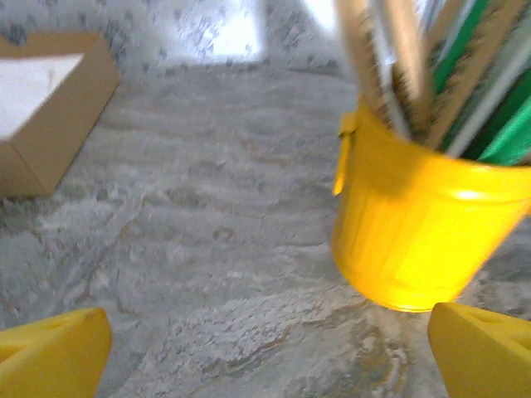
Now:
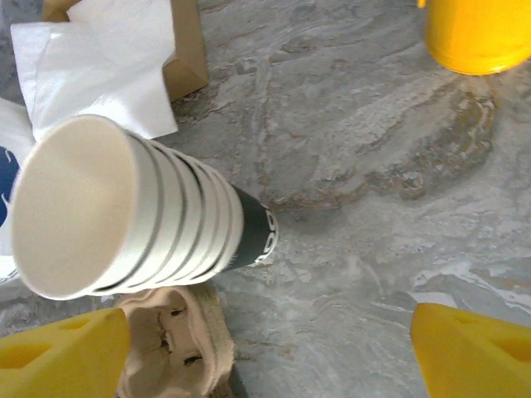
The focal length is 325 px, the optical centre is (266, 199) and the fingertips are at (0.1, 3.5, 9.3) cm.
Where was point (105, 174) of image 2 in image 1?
out of view
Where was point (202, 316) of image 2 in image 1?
out of view
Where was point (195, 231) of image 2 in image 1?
out of view
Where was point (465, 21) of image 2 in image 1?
[382, 237]
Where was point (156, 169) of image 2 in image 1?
out of view
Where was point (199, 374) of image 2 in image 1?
out of view
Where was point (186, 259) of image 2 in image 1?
out of view
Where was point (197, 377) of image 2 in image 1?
out of view
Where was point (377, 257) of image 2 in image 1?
out of view
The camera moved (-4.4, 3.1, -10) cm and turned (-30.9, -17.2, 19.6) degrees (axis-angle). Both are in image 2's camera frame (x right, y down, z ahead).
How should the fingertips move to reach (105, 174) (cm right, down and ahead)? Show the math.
Same point in image 1: out of view, so can't triangulate
Depth ≈ 17.1 cm
Right of the camera = (x - centre x) * depth / focal length = (105 - 266) * 17.1 / 325 = -8.5 cm
Down from the camera = (y - centre y) * depth / focal length = (174 - 199) * 17.1 / 325 = -1.3 cm
From the fingertips = (right, down, depth) - fingertips = (-8.5, -1.3, 17.1) - (0.1, 3.5, 9.3) = (-8.6, -4.8, 7.8) cm
If I closed now, would that point be between the fingertips? no
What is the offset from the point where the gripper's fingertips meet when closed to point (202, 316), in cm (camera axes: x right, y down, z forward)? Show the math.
Same point in image 1: out of view, so can't triangulate
Depth ≈ 25.8 cm
Right of the camera = (x - centre x) * depth / focal length = (202 - 266) * 25.8 / 325 = -5.1 cm
Down from the camera = (y - centre y) * depth / focal length = (316 - 199) * 25.8 / 325 = 9.3 cm
From the fingertips = (right, down, depth) - fingertips = (-5.1, 9.3, 25.8) - (0.1, 3.5, 9.3) = (-5.2, 5.8, 16.5) cm
If I closed now, would that point be between the fingertips? no
